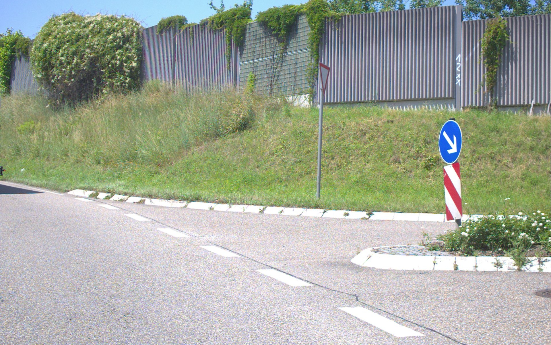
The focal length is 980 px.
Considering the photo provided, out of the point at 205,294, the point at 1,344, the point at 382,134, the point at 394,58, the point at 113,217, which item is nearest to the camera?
the point at 1,344

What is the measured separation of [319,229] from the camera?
17.1 m

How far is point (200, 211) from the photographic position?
20.6 m

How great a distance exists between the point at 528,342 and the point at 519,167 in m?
18.3

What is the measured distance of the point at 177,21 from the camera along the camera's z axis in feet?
138

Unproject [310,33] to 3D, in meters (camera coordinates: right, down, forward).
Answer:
(1.28, -4.61, 33.80)

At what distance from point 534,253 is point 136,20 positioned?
1363 inches

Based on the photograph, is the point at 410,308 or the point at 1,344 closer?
the point at 1,344

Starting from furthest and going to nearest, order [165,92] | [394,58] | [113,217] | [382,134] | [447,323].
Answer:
[165,92] → [394,58] → [382,134] → [113,217] → [447,323]

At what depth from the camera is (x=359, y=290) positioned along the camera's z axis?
10.5 meters

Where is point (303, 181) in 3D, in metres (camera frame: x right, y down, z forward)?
(0.81, 0.33, 26.67)

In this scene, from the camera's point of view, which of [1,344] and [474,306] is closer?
[1,344]

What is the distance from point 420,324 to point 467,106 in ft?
72.6

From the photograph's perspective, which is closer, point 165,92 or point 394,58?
point 394,58

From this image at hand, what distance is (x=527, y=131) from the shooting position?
27164 mm

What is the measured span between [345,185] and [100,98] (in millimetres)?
21281

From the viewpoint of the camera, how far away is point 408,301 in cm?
976

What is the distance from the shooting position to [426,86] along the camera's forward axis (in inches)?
1223

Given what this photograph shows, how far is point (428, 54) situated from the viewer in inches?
1224

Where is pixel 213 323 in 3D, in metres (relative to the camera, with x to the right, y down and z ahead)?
(-0.53, 1.35, 8.64)

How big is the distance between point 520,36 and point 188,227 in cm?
1558

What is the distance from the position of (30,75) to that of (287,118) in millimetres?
28869

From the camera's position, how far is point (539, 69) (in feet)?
96.0
